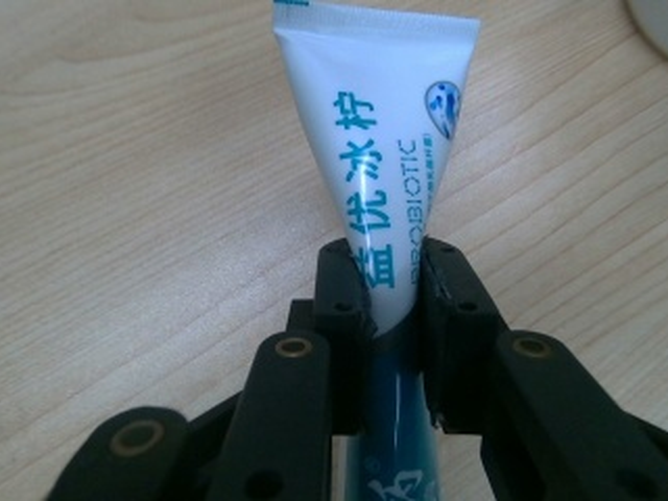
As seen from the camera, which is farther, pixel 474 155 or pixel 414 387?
pixel 474 155

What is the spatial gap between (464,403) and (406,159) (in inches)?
1.81

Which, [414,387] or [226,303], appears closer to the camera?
[414,387]

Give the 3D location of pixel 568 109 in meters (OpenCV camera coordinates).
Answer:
(0.082, -0.049, 0.155)

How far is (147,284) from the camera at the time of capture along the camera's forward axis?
0.151 metres

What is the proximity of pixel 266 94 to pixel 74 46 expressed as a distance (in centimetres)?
7.1

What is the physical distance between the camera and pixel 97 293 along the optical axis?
0.151 m

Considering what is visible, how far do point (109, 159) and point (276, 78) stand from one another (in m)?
0.064

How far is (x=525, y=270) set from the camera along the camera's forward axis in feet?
0.489

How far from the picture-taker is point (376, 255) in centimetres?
8.9

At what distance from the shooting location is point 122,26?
0.161m

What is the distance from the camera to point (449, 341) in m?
0.077

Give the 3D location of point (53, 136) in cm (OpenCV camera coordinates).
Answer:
(-9.7, -3.9, 15.7)

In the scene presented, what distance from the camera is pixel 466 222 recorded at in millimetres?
151

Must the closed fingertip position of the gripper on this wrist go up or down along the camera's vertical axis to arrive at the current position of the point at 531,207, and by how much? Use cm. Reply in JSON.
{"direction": "up", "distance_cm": 2.2}

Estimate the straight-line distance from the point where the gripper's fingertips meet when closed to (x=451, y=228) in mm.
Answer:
49

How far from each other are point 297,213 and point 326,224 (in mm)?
10

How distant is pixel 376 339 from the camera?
0.091 metres

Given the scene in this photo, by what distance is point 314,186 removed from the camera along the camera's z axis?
0.504ft

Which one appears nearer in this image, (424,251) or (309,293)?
(424,251)

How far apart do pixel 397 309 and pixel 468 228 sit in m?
0.071

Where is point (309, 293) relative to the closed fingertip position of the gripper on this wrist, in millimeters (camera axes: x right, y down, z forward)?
(-19, 6, 36)

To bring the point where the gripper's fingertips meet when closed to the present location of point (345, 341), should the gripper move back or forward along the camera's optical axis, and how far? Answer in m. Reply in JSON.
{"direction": "back", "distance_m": 0.036}

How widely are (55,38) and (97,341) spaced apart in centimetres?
10.8

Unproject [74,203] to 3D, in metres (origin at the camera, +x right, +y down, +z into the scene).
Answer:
(-0.088, -0.016, 0.154)
